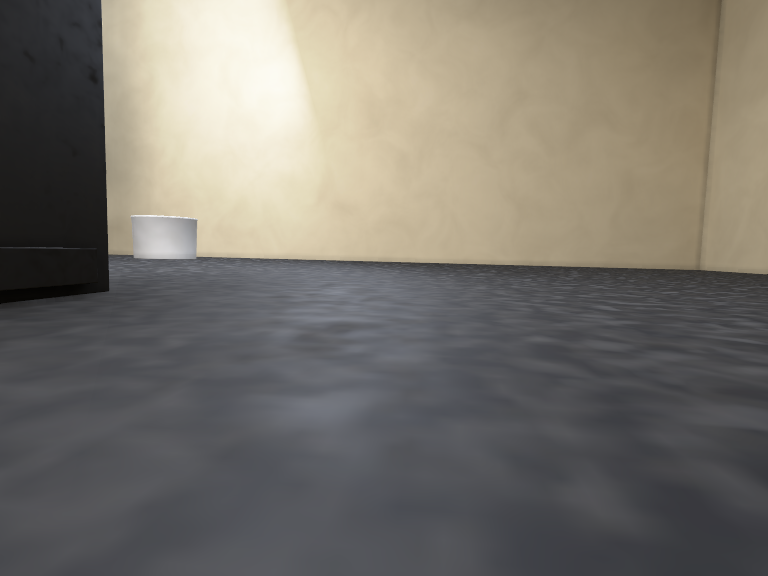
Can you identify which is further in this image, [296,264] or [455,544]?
[296,264]

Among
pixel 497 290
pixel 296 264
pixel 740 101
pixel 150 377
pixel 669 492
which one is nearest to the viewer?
pixel 669 492

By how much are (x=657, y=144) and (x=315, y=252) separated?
301.3 centimetres

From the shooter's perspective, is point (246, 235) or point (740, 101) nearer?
point (740, 101)

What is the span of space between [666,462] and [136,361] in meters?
0.335

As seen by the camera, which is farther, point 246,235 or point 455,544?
point 246,235

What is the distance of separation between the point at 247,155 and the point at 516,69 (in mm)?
2474

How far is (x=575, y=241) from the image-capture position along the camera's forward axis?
145.99 inches

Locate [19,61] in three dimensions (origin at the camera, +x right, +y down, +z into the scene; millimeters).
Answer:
(-527, -328, 633)

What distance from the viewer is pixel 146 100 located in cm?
413.5

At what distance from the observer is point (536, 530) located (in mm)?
136

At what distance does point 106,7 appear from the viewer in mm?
4118

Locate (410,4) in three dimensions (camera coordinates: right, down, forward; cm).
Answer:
(22.6, -242.3, 374.2)

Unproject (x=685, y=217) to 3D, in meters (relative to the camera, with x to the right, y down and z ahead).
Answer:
(2.463, -0.576, 3.577)

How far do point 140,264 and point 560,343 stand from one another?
2.120 metres

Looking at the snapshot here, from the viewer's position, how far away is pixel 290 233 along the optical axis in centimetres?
404.4

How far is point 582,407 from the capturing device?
0.817 ft

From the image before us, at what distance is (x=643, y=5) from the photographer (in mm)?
3499

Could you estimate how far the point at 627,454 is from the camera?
19.1 centimetres

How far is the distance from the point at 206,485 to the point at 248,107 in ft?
14.358

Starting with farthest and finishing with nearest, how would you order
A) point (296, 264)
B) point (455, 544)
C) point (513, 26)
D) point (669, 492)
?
1. point (513, 26)
2. point (296, 264)
3. point (669, 492)
4. point (455, 544)

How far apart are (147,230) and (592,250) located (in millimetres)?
3462

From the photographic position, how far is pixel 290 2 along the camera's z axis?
12.729 feet
